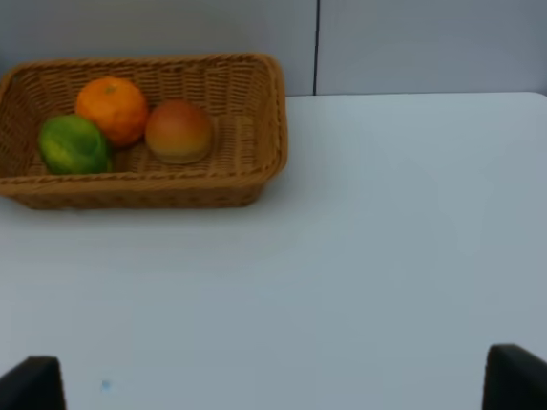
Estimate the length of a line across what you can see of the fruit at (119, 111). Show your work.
Actual size ≈ 7.2 cm
Endpoints: (88, 83), (143, 132)
Size in the image = √((143 - 88)² + (132 - 83)²) = 74 px
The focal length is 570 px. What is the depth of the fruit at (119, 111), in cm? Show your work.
Depth = focal length × actual size / size in the image = 570 × 7.2 / 74 = 55.5 cm
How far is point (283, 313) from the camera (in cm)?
48.3
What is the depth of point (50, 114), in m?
0.645
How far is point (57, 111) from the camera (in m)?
0.648
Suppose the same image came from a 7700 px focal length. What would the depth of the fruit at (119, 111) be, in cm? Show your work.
Depth = focal length × actual size / size in the image = 7700 × 7.2 / 74 = 749.2 cm
